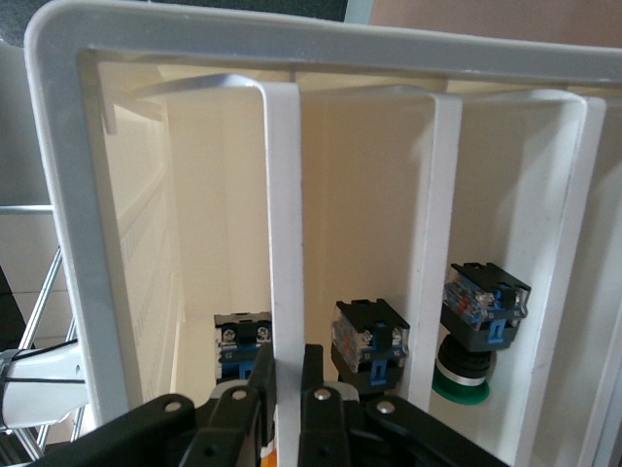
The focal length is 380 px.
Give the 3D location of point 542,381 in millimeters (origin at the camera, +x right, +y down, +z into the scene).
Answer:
(122, 77, 199)

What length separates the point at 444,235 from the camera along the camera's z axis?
0.165 meters

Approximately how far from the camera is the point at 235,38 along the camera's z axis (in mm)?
110

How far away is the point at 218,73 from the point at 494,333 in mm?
184

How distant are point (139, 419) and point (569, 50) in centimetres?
19.8

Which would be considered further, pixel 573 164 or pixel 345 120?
pixel 345 120

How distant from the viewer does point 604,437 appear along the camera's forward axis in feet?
0.786

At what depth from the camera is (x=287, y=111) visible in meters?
0.116

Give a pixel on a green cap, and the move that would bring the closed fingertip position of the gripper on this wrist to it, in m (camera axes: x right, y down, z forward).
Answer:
(461, 391), offset (0.096, 0.028, 0.055)

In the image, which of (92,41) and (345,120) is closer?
(92,41)

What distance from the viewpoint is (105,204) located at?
0.387ft

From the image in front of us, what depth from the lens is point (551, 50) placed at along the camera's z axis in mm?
144

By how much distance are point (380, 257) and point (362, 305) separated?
0.029 m

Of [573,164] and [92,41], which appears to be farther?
[573,164]

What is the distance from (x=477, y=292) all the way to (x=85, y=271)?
17.9 cm

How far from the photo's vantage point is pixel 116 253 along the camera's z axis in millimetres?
125

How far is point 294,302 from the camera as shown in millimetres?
136

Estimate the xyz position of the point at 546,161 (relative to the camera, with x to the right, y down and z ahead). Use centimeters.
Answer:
(11.4, -3.7, 18.2)
